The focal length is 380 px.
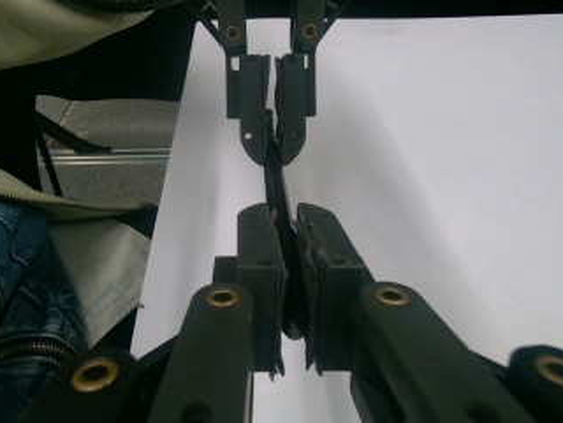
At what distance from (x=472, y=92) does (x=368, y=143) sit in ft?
0.450

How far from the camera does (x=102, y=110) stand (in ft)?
5.138

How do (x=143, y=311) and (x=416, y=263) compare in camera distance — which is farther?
(x=416, y=263)

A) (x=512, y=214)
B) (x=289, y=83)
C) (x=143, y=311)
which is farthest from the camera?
(x=512, y=214)

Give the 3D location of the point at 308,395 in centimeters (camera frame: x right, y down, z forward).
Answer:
(1.1, 7.7, 16.1)

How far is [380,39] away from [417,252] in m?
0.313

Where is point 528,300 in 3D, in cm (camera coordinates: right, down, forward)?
(12.3, 4.5, 20.2)

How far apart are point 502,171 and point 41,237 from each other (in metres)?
0.330

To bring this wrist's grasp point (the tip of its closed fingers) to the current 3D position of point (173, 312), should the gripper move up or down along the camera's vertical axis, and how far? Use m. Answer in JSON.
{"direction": "down", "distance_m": 0.043}

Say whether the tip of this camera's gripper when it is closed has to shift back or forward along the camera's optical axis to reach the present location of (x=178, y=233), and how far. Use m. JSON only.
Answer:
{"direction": "forward", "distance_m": 0.109}

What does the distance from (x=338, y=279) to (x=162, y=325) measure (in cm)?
13.0

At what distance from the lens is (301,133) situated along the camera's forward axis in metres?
0.145

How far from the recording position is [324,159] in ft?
0.913

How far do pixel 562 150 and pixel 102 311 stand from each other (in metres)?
0.364

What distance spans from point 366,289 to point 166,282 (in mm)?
146

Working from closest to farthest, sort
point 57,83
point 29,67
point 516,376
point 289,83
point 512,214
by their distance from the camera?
1. point 516,376
2. point 289,83
3. point 512,214
4. point 29,67
5. point 57,83

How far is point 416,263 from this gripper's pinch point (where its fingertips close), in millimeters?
128

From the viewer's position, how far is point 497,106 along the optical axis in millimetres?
342

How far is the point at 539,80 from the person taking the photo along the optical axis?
38.1cm

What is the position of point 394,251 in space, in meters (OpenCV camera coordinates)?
(0.063, 0.022, 0.221)

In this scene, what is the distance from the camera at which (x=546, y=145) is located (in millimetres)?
303

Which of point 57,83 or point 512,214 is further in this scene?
point 57,83

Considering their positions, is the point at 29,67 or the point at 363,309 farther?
the point at 29,67

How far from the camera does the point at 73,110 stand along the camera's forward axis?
61.24 inches

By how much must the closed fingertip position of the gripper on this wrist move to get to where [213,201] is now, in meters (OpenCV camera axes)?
(-0.043, -0.013, 0.130)

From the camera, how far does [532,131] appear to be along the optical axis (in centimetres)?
31.7

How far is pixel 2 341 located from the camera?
0.210m
